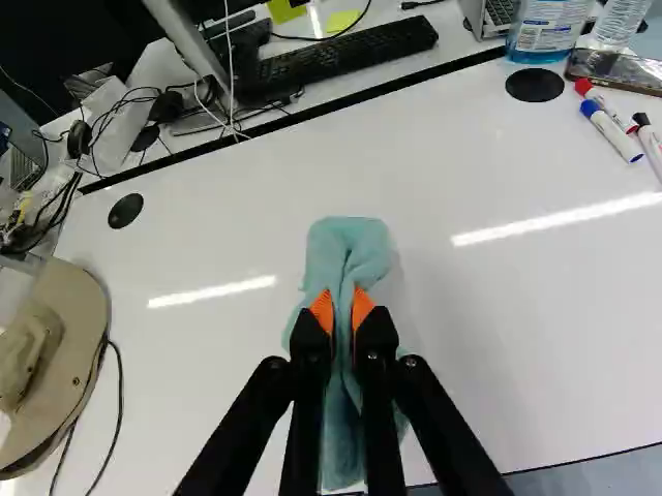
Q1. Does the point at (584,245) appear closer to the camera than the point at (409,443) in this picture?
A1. no

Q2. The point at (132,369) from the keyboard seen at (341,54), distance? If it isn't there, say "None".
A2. 69.9 centimeters

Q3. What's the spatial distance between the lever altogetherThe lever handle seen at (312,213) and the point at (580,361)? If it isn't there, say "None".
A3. None

